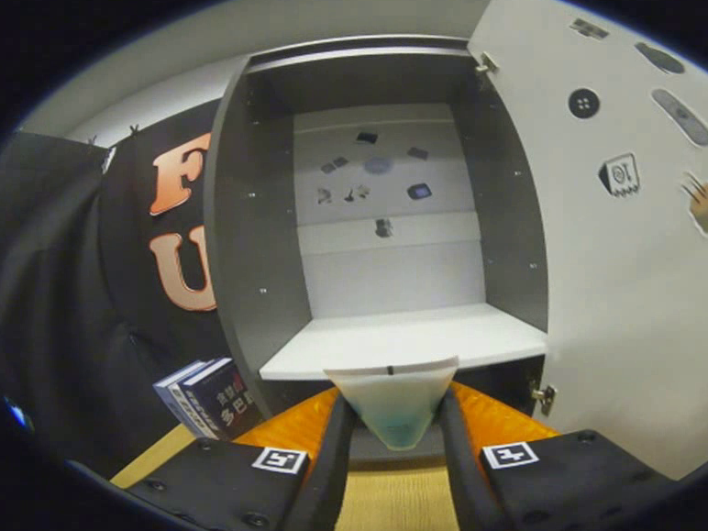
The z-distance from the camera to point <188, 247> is 30.7 inches.
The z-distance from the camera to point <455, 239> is 22.2 inches.
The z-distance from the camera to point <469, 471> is 2.5 inches.
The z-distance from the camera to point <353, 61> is 16.0 inches.
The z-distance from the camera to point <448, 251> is 22.3 inches.
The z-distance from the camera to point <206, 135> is 30.4 inches.
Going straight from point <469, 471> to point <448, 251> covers 21.0 inches.
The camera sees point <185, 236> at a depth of 30.7 inches.
